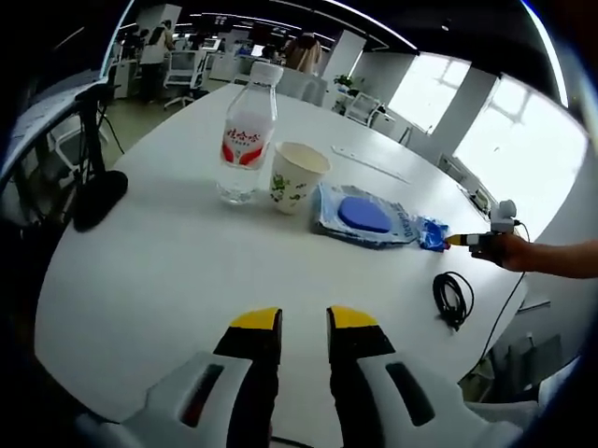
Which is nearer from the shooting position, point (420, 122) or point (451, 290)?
point (451, 290)

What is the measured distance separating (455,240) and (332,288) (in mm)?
343

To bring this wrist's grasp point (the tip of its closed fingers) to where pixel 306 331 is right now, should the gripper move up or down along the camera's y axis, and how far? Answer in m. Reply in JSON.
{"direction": "down", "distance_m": 0.055}

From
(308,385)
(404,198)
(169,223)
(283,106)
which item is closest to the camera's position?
(308,385)

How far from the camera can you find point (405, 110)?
3.230m

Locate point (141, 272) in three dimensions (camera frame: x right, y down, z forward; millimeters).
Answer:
(-160, 49, 139)

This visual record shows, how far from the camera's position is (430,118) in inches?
104.87

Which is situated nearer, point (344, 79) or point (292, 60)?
point (292, 60)

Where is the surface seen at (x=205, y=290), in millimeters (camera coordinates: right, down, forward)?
(-93, 64, 159)

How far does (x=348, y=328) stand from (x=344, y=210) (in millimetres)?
235

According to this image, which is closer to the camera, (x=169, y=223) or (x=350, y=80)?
(x=169, y=223)

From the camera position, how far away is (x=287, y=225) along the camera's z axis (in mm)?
257

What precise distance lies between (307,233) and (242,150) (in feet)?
0.439

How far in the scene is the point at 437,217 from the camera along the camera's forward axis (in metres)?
0.505

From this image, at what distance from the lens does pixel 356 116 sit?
9.692 feet

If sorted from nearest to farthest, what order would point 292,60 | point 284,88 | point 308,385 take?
point 308,385, point 284,88, point 292,60

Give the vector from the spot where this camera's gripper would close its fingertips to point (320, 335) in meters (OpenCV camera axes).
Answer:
(0.017, 0.061, 0.046)

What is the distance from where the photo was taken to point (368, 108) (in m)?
2.851

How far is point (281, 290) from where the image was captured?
0.627 ft

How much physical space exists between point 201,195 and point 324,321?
0.706 feet

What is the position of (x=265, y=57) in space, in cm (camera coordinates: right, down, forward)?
(-55.5, -233.5, 202.6)

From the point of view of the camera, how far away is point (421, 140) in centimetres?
138.5

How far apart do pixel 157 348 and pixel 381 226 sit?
34.4 cm

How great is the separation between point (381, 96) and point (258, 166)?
17.069 ft

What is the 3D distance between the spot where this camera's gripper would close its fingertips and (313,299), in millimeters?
80

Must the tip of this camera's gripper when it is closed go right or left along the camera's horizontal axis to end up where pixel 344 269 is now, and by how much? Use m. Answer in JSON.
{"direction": "right", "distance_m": 0.052}

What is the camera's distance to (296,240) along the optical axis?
24.6 cm
